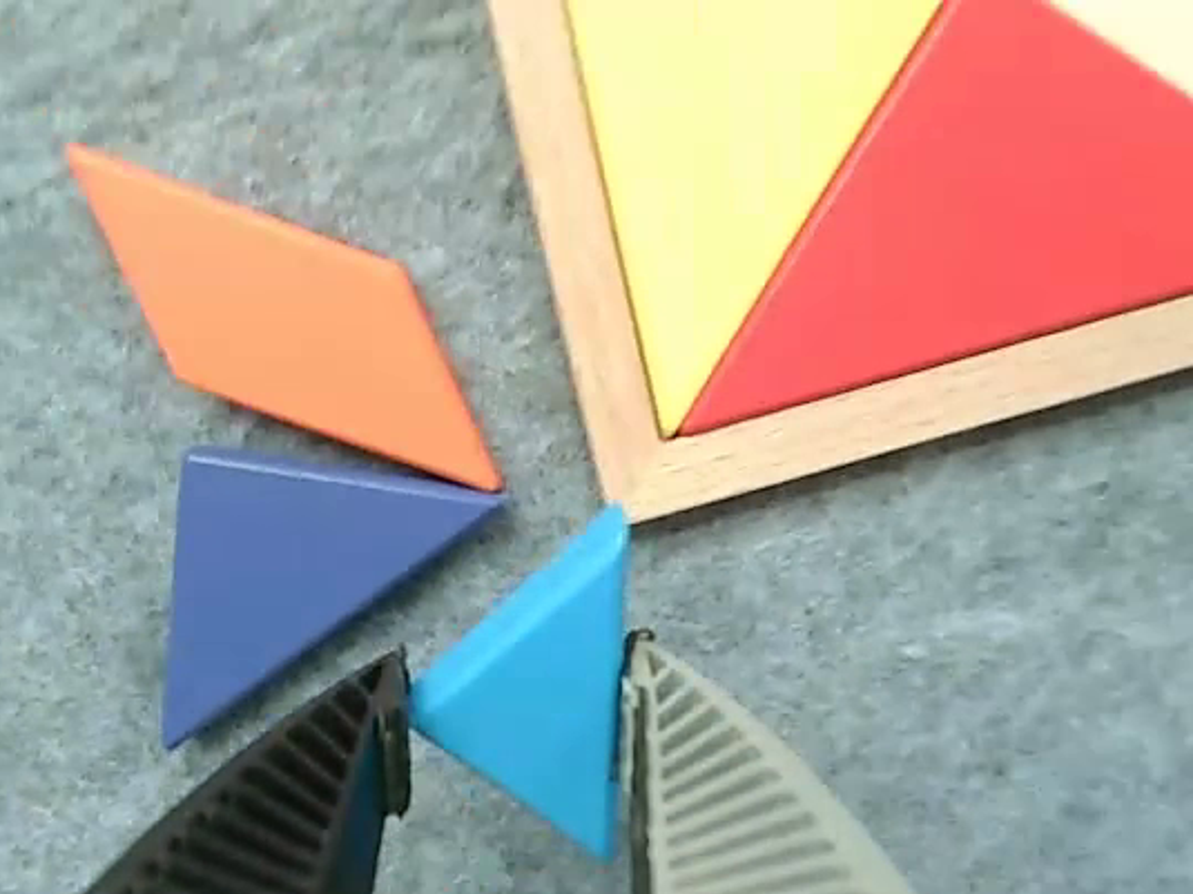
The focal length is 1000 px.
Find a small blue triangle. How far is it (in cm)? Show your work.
Location: (288, 547)
Edge pixels: (205, 448), (337, 625)
Size in pixels = sqrt((337 - 205)**2 + (625 - 448)**2) = 221 px
Real size ~ 3.2 cm
Distance = focal length * real size / size in pixels = 1000 * 3.2 / 221 = 14.5 cm
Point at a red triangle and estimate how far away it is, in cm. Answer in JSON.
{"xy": [1006, 206], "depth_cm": 13.4}
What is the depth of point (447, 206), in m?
0.145
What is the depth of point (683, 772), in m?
0.100
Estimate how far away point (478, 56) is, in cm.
14.0
